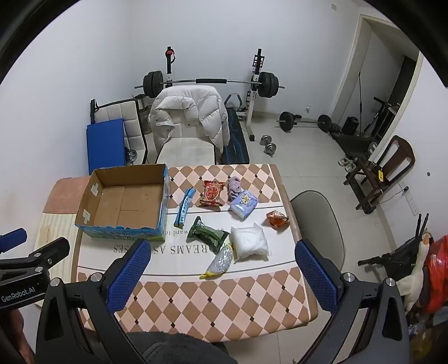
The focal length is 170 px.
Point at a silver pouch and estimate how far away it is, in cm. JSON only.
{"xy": [221, 261], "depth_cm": 48.7}
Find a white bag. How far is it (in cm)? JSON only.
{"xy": [249, 241], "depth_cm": 51.0}
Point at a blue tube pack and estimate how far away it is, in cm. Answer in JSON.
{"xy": [184, 206], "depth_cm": 60.6}
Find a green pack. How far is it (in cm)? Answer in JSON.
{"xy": [208, 233], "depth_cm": 53.4}
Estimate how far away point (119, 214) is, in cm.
57.5
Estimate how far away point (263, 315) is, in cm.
41.6
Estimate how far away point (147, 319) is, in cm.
37.8
